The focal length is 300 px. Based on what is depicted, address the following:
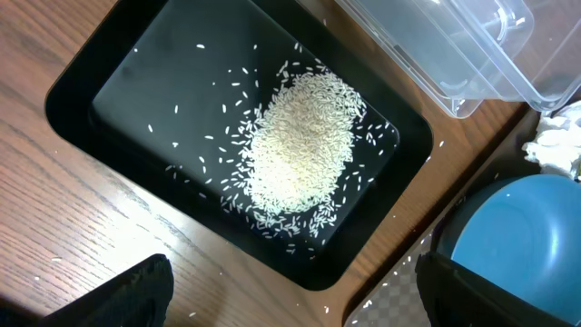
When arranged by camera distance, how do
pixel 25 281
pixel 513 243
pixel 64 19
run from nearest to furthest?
pixel 64 19 → pixel 25 281 → pixel 513 243

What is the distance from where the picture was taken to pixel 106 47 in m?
0.218

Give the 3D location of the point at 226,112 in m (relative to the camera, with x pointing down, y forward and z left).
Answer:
(-0.047, 0.263, 0.059)

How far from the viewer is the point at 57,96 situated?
0.680ft

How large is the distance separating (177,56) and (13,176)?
0.542 ft

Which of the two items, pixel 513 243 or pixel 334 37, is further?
pixel 513 243

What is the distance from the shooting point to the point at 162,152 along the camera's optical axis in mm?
257

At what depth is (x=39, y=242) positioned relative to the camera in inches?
9.79

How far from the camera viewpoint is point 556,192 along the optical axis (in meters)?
0.322

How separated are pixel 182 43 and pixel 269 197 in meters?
0.155

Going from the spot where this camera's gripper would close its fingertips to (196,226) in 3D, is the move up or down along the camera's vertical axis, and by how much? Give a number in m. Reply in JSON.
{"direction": "down", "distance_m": 0.024}

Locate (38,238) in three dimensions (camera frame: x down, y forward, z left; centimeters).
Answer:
(6.3, 24.8, 21.7)

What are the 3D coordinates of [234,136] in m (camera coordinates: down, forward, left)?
(-0.025, 0.267, 0.053)

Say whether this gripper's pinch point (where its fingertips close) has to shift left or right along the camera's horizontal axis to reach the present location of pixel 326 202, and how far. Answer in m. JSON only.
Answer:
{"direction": "right", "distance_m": 0.034}

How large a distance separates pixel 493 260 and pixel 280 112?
305 millimetres

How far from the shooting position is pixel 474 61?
0.742ft

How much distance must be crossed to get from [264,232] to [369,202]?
10.8 centimetres

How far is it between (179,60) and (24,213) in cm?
18.2

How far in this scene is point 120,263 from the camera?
266 mm

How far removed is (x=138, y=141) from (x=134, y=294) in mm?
201

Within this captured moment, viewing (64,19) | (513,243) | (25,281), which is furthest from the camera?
(513,243)

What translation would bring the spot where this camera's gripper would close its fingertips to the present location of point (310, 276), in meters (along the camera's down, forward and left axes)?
(0.076, 0.193, -0.019)

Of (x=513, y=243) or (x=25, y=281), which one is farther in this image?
(x=513, y=243)

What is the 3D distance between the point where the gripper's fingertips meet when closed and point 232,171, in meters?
0.186

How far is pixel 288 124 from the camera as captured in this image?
276mm

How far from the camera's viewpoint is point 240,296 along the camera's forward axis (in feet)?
0.968

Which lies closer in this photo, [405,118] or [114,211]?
[114,211]
